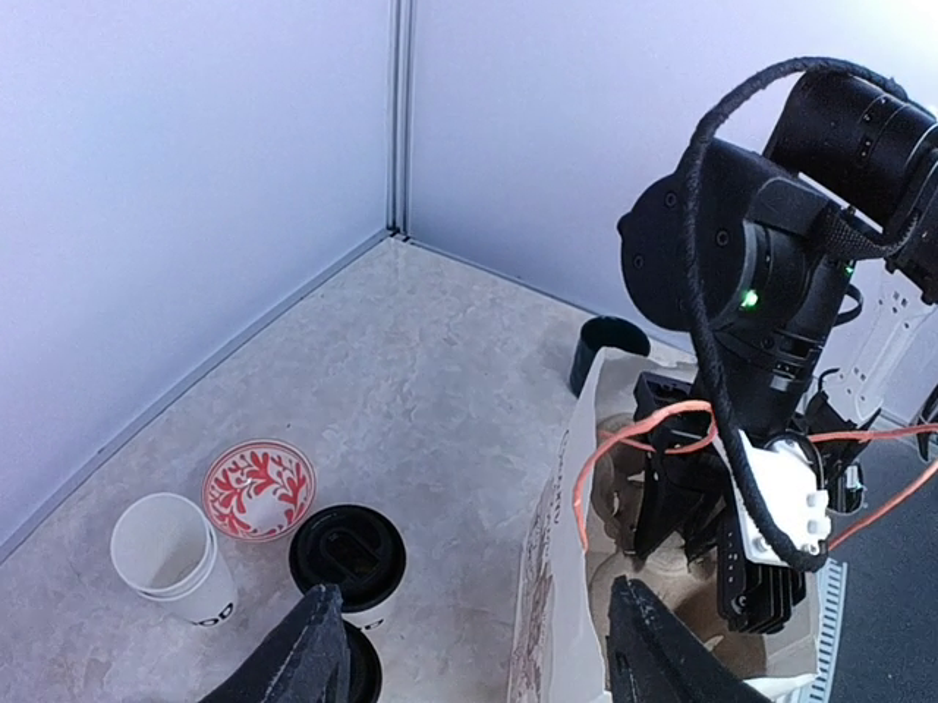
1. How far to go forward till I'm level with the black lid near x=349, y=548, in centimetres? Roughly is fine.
I'd say 20cm.
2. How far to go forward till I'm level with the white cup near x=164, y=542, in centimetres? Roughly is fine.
I'd say 20cm.
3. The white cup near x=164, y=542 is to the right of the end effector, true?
Nope
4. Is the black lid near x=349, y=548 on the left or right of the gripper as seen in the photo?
It's left for the black lid near x=349, y=548.
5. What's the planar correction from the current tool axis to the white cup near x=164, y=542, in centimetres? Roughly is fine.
In the gripper's frame, pointing the fingers straight at the white cup near x=164, y=542 calls for a shift of 26cm left and 22cm down.
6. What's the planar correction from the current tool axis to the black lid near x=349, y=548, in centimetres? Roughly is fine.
It's 9cm left and 20cm down in the gripper's frame.
